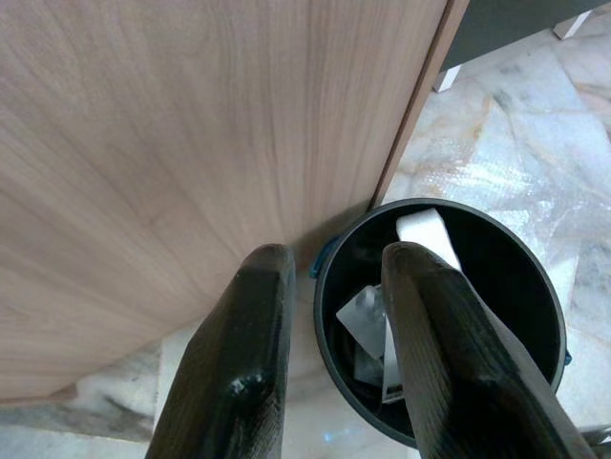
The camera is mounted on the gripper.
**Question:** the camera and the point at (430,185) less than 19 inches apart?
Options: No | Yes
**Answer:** No

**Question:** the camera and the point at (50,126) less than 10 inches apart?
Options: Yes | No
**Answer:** Yes

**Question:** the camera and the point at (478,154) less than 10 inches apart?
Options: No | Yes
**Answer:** No

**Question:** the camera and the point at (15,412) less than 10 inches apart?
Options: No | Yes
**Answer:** No

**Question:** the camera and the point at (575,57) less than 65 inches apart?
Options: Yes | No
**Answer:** Yes

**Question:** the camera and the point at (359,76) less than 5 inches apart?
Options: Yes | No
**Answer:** No

